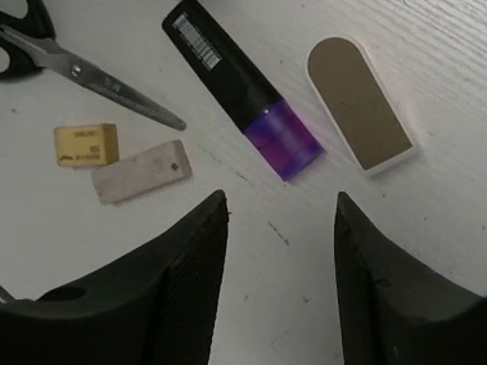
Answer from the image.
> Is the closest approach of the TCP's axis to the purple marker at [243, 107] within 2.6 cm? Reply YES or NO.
NO.
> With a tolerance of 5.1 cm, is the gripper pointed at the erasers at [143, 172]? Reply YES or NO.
NO.
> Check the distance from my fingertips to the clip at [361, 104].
8.0 cm.
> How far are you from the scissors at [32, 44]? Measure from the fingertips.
21.8 cm from the fingertips.
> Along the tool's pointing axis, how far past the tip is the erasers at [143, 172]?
Approximately 7.9 cm.
